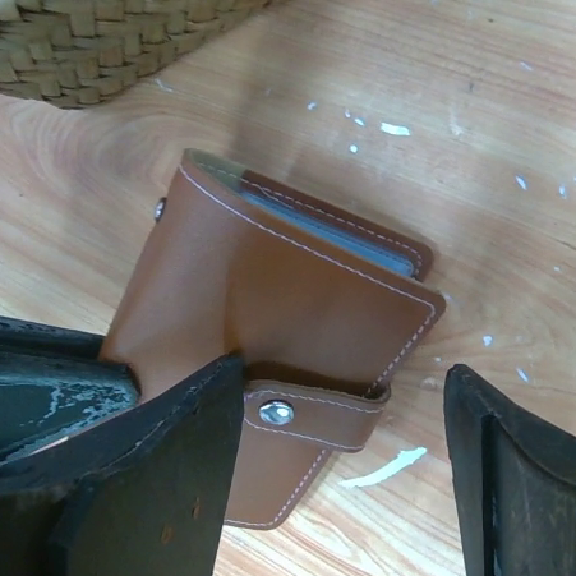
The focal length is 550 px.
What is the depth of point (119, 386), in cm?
14.3
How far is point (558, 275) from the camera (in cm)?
14.9
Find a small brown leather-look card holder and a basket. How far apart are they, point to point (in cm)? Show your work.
Small brown leather-look card holder: at (273, 280), depth ≈ 13.2 cm
Basket: at (60, 51), depth ≈ 13.7 cm
Difference in the image plane ≈ 8.0 cm
Depth difference = 13.7 − 13.2 = 0.5 cm
Straight-line distance = √(difference in the image plane² + depth difference²) = √(8.0² + 0.5²) = 8.0 cm
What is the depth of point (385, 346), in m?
0.147
